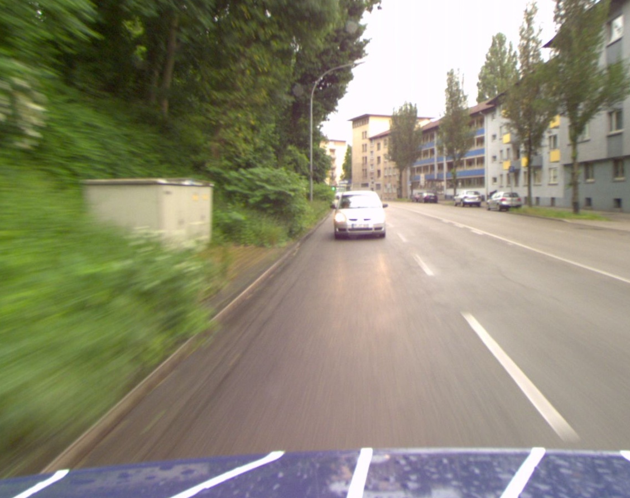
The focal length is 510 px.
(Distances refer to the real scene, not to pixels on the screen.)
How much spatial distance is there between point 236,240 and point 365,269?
4.67 metres

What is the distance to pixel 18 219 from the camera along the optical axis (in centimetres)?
686

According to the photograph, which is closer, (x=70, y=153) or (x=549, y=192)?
(x=70, y=153)

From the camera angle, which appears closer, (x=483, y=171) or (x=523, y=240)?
(x=523, y=240)

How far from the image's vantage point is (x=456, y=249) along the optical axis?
12.1 meters

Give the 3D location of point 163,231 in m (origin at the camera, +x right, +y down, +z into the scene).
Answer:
(-2.69, -0.35, 9.71)

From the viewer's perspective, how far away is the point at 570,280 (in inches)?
315

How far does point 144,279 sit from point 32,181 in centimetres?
441

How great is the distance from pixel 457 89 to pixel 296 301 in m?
50.9

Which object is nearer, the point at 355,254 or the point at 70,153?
the point at 70,153

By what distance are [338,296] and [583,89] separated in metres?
21.4

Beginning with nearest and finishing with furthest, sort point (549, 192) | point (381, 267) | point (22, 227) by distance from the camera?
point (22, 227) → point (381, 267) → point (549, 192)

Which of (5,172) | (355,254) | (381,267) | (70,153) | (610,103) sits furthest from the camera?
(610,103)

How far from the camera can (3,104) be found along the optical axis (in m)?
7.99

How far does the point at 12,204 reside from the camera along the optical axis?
25.6 ft

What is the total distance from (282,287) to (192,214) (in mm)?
3265

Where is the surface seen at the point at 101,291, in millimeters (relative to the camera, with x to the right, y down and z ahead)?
(-2198, 417, 5735)

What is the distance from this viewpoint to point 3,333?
420cm

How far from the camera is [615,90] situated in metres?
22.3

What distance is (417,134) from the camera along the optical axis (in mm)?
75654

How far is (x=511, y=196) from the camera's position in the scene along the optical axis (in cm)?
3567

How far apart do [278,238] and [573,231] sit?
957 centimetres

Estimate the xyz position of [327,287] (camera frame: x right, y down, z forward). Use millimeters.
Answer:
(297, 650, 9028)
